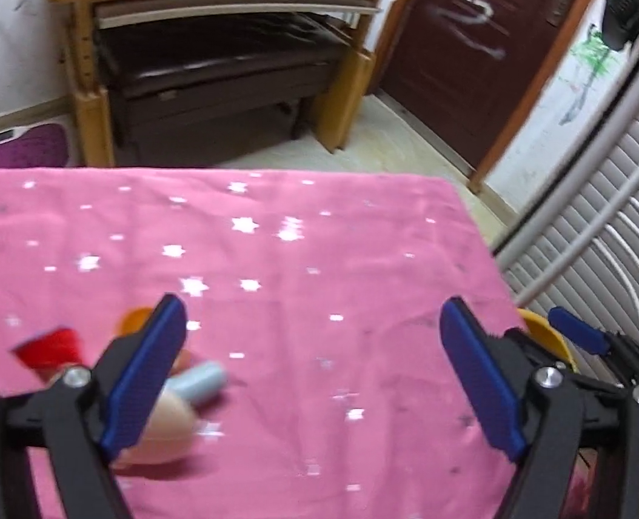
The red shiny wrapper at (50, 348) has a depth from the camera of 14.3 centimetres.
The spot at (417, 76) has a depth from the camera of 172.7 centimetres.
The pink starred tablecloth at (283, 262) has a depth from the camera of 26.4 centimetres.
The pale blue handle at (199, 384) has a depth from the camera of 18.3 centimetres.
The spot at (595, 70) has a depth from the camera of 99.3 centimetres.
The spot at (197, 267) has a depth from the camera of 24.3 centimetres.
